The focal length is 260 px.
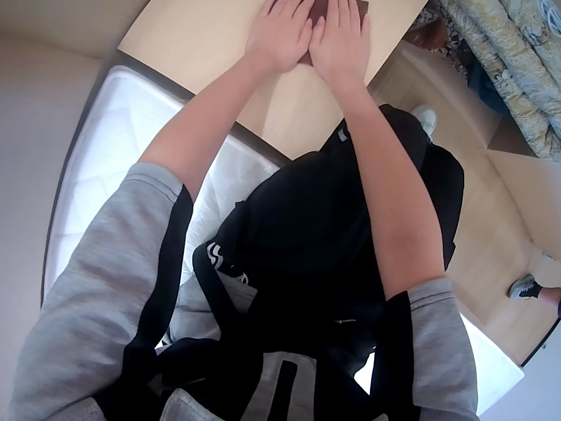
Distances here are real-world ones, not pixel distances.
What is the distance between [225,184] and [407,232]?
0.933 feet

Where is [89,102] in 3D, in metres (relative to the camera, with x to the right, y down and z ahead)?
(-0.355, -0.203, 0.351)

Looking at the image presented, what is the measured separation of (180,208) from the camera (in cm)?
18.8

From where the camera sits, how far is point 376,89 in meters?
0.80

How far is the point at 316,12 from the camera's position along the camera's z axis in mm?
304

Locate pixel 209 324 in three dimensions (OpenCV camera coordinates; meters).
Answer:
(-0.094, 0.155, 0.314)

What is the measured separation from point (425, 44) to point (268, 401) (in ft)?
2.83

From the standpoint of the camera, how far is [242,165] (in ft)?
1.29

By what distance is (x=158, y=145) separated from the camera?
0.18 m

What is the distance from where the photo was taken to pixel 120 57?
0.34 metres

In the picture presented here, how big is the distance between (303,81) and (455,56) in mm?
738

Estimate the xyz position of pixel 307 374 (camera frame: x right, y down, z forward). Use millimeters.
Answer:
(28, 152, 202)

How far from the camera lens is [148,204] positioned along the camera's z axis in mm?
162

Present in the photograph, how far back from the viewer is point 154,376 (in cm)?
14.7

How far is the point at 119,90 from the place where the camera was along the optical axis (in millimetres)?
360

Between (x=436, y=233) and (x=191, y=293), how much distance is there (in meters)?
0.34
